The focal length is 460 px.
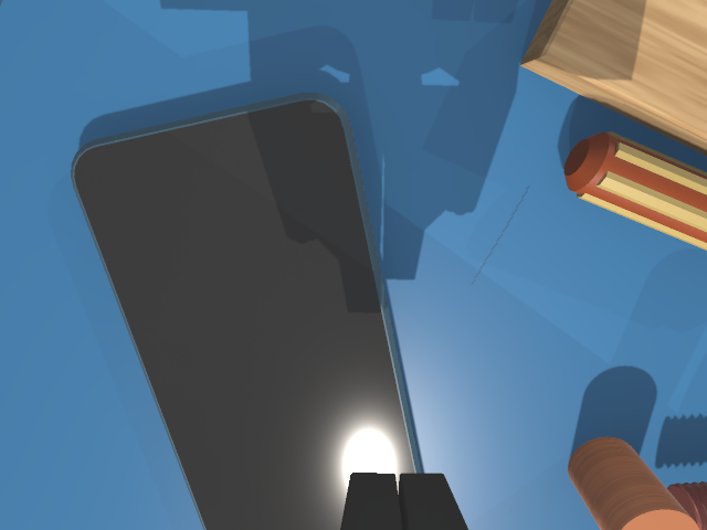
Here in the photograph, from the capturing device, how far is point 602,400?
14.6 cm

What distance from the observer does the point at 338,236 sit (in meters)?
0.123

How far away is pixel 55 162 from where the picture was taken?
0.416ft

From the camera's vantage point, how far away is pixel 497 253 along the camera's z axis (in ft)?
0.434

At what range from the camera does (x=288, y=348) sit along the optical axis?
0.436 ft

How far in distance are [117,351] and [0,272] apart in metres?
0.041

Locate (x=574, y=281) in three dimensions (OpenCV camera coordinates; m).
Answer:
(0.065, 0.005, 0.134)

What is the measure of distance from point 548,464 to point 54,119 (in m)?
0.182

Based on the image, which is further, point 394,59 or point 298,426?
point 298,426

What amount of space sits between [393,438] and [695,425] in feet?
0.321

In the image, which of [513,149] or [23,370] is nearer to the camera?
[513,149]

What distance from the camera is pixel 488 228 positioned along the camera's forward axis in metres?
0.130

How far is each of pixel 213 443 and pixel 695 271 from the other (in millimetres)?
153

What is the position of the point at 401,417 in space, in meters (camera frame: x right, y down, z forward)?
(0.015, 0.046, 0.139)

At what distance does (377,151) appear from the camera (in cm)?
12.4

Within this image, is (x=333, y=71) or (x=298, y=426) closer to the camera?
(x=333, y=71)

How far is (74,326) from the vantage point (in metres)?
0.141
